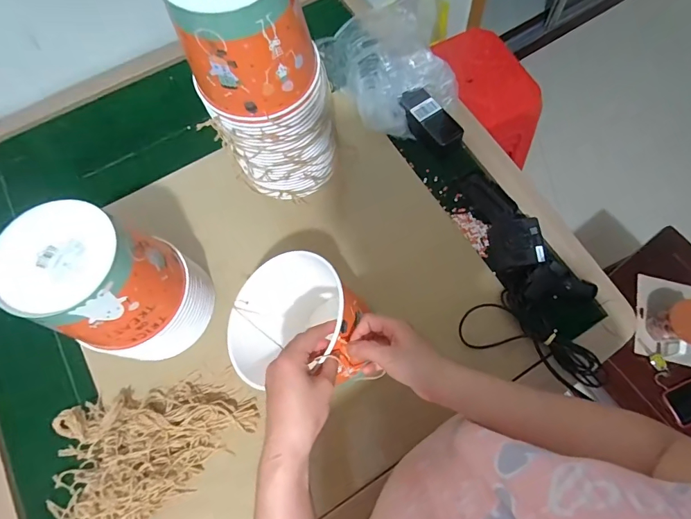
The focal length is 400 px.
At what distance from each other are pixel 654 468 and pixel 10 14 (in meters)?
1.326

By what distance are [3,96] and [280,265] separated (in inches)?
35.55

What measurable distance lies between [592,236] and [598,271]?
3.381ft

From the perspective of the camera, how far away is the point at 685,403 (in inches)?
40.28

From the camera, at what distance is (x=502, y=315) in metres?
0.583

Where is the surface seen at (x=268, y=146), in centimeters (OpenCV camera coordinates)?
(-10.4, -15.6, 56.1)

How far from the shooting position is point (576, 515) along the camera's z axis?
0.231 meters

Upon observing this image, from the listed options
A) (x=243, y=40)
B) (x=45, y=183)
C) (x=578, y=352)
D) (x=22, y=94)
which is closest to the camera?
(x=243, y=40)

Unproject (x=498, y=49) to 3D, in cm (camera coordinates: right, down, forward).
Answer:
(39.6, -53.9, 99.8)

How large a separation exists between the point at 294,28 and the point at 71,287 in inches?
14.31

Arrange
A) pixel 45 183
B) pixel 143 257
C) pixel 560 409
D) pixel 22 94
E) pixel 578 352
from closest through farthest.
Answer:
pixel 560 409 < pixel 143 257 < pixel 578 352 < pixel 45 183 < pixel 22 94

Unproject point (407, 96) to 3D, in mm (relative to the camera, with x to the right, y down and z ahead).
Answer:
(113, -294, 714)

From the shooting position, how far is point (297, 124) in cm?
54.0

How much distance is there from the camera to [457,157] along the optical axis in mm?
697

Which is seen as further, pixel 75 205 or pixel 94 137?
pixel 94 137

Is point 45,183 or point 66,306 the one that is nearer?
point 66,306

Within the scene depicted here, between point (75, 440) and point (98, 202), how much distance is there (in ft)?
1.386

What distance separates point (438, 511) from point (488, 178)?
0.515 meters

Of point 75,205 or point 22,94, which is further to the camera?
point 22,94

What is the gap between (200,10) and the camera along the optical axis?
0.396 m

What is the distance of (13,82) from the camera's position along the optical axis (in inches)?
38.44

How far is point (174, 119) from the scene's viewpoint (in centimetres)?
87.0

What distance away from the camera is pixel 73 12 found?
95.8 cm
